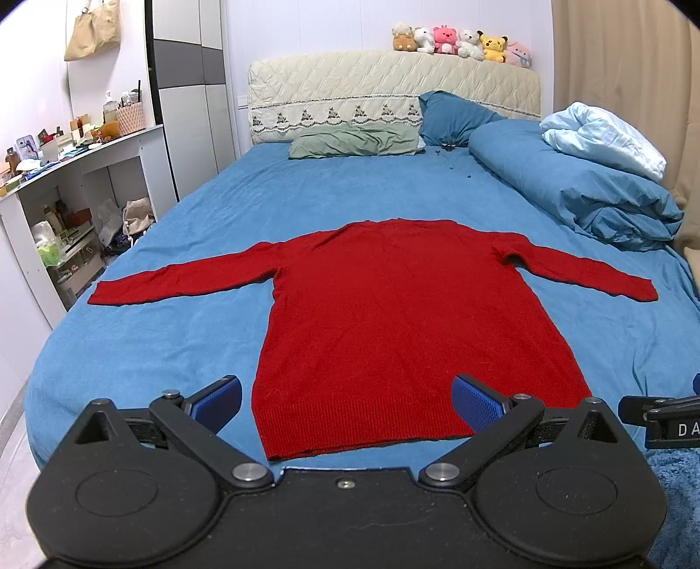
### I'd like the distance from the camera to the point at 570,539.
3.5cm

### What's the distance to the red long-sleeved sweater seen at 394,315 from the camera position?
35.3cm

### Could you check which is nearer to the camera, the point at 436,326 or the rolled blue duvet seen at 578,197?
The point at 436,326

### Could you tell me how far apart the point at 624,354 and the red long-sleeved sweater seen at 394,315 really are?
31.0cm

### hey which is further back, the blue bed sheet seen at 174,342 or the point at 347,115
The point at 347,115

